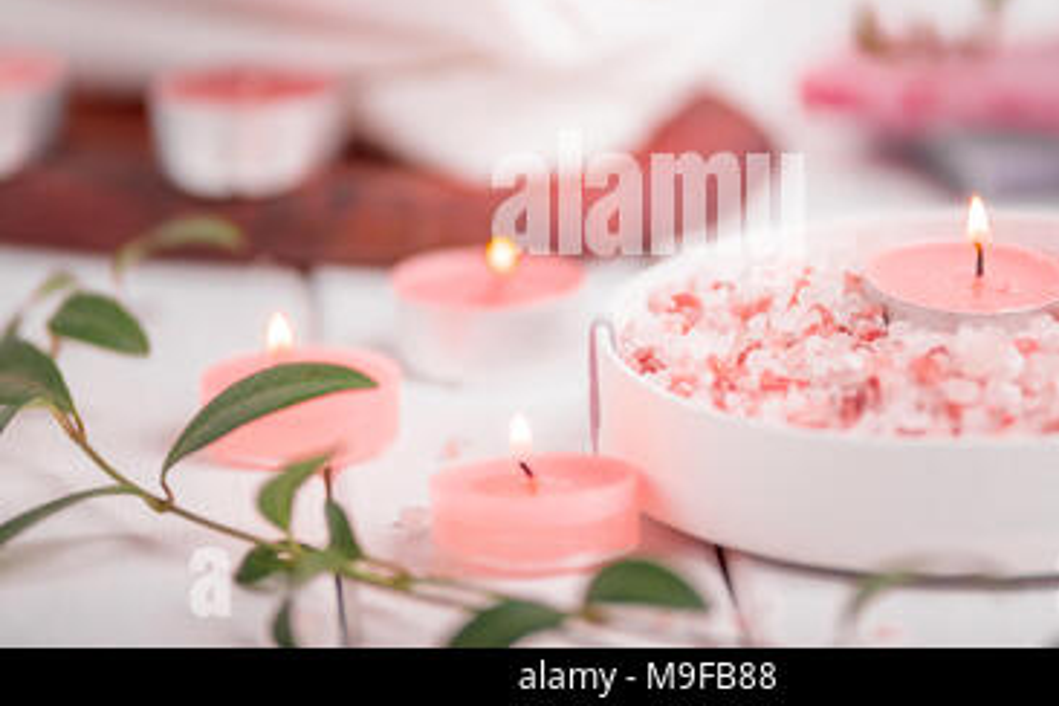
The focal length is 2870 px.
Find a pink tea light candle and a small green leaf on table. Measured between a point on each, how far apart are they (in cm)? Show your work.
Pink tea light candle: at (533, 510), depth ~ 51.6 cm
Small green leaf on table: at (261, 400), depth ~ 53.4 cm
Gap in the image plane ~ 5.5 cm
Depth gap = 53.4 - 51.6 = 1.8 cm
Total distance = sqrt(gap in the image plane**2 + depth gap**2) = sqrt(5.5**2 + 1.8**2) = 5.8 cm
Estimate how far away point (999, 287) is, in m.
0.547
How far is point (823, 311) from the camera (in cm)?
54.6
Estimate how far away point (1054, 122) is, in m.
0.723
